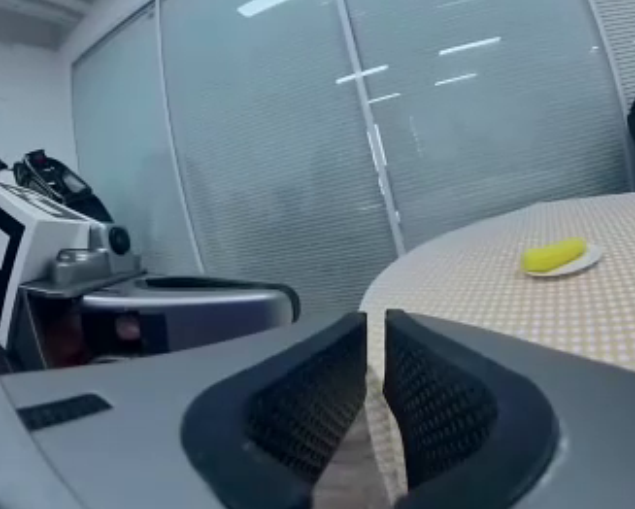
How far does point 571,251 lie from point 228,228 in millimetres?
1430

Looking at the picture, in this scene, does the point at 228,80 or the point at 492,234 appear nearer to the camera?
the point at 492,234

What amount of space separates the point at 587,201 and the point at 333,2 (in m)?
1.312

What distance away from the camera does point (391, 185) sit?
1164 mm

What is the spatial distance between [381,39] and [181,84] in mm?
1096

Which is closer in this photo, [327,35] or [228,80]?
[327,35]

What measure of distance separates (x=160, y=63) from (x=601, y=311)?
207.2cm

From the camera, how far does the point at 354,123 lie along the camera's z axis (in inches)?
44.52

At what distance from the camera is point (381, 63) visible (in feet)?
3.304

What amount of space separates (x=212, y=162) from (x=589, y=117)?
1.759 meters

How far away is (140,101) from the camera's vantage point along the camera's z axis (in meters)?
1.527

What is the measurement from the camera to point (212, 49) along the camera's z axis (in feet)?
4.125

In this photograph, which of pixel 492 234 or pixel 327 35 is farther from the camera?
pixel 327 35

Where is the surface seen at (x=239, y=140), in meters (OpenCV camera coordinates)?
(-0.389, -0.527, 1.348)

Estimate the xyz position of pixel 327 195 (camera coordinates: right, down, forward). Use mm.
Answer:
(39, -255, 1275)

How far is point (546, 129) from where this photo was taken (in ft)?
2.843

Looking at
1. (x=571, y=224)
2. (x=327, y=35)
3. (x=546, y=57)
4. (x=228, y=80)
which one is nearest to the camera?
(x=571, y=224)

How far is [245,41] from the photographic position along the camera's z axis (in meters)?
1.181

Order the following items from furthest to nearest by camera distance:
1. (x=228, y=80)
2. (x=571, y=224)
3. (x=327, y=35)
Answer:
(x=228, y=80) → (x=327, y=35) → (x=571, y=224)

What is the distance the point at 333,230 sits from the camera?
1.318 m

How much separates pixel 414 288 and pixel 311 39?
1121 mm

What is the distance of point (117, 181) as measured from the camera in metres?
1.772

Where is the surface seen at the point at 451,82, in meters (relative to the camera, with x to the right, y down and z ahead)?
(0.520, -0.662, 0.939)
